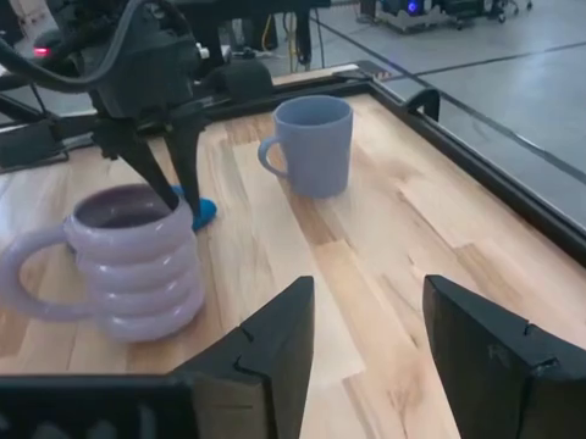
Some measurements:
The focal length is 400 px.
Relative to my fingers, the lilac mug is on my left.
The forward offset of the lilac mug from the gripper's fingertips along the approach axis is 15.0 cm.
